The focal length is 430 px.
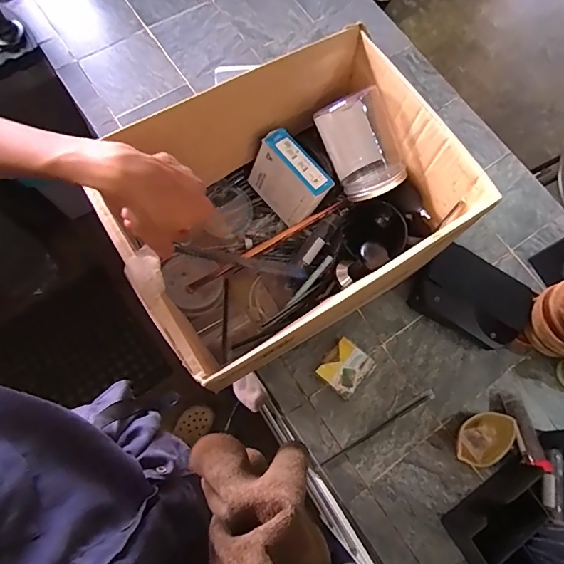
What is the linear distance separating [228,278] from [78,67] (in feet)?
1.731

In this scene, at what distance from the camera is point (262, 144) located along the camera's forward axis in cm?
60.3

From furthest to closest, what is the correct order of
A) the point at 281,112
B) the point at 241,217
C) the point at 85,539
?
the point at 241,217 > the point at 281,112 > the point at 85,539

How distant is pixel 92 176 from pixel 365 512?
569mm

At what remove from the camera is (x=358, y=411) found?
66.0 cm

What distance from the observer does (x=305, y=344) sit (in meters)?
0.685

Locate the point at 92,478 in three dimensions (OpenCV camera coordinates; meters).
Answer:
(-0.196, 0.202, 0.442)

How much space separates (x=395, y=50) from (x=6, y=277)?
1.370 m

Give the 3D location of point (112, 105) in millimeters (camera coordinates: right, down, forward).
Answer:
(-316, -329, 801)

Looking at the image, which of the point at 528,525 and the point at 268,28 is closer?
the point at 528,525

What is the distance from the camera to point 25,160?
14.06 inches

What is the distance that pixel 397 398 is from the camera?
26.35 inches

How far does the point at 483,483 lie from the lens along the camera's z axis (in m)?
0.637

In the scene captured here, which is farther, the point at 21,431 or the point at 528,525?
the point at 528,525

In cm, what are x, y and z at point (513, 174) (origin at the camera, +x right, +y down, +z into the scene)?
(44.5, -20.8, 82.7)

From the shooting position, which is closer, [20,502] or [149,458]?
[20,502]

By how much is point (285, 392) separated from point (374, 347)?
0.160m

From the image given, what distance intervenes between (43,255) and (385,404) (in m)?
1.352

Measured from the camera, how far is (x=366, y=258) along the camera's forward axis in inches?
23.15

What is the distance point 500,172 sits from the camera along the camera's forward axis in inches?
32.50

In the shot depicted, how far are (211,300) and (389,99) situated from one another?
37.5 centimetres

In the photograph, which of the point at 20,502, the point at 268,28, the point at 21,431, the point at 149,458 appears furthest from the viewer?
the point at 268,28

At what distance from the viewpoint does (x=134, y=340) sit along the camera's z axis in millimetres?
1657
